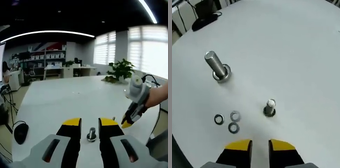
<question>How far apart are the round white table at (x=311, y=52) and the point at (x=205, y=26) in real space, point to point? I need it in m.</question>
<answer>0.372 m</answer>
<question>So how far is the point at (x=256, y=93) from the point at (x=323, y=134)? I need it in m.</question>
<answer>0.145 m</answer>
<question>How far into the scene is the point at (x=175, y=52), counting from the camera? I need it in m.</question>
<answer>0.274 m</answer>
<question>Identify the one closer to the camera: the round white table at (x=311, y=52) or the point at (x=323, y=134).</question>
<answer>The point at (x=323, y=134)</answer>
